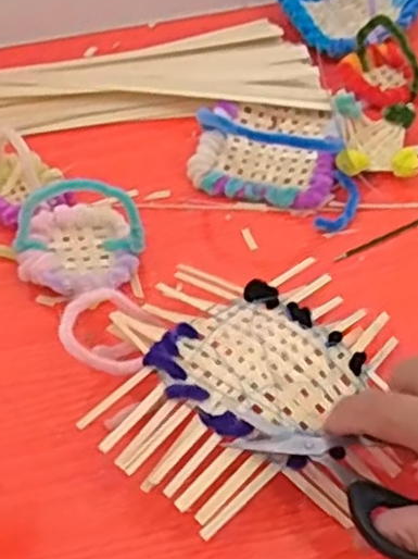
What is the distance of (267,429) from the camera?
13.72 inches

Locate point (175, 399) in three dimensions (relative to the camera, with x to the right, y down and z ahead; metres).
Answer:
(-0.016, 0.058, 0.366)

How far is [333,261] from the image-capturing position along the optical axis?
0.479m

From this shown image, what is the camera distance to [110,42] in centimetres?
62.0

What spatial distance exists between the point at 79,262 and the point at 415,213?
0.695 feet

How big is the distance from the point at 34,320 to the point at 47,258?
0.125 feet

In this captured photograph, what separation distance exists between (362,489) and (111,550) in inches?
5.07

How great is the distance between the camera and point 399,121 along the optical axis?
534mm

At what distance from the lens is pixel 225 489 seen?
13.47 inches

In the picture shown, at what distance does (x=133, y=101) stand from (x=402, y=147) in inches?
7.28

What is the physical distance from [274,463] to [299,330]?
0.079 metres

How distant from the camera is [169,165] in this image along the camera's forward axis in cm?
52.9

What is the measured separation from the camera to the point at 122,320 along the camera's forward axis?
1.326 ft

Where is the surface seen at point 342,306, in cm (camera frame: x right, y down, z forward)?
(7.9, 1.6, 45.4)

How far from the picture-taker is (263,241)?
49.1cm

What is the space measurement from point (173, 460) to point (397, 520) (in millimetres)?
110

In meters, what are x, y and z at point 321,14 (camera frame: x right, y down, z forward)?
(0.088, -0.198, 0.629)

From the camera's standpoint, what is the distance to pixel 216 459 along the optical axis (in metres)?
0.345
